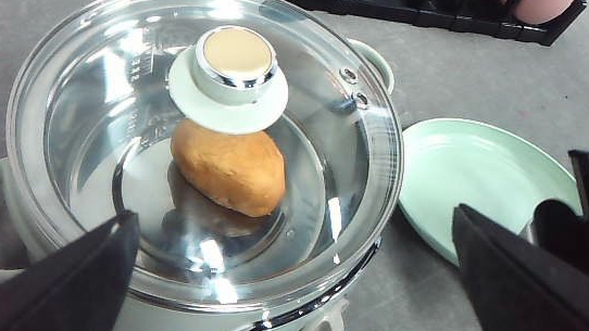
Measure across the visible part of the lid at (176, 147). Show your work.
Actual span ≈ 23.7 cm
Opposite edges: (8, 147), (401, 147)
Apparent span = 401 - 8 = 393 px
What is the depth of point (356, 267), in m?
0.292
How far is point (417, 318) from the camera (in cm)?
41.5
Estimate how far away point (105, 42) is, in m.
0.346
